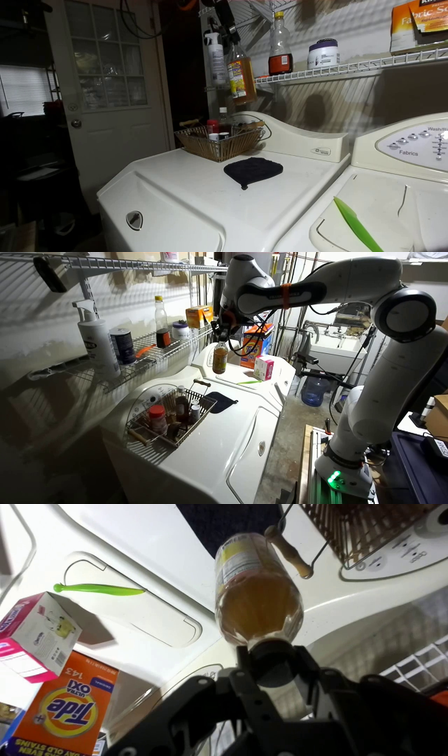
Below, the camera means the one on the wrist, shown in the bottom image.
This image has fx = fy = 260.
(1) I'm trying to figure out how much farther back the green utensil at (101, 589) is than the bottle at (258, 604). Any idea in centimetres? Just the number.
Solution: 37.1
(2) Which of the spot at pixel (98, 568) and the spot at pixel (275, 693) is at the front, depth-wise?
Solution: spot at pixel (98, 568)
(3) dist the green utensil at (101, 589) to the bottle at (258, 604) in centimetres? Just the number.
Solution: 47.6
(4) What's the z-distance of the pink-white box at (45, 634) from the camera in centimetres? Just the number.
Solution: 52.4
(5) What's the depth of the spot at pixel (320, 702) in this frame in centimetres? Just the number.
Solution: 12.2
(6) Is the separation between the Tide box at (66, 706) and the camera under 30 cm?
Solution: No
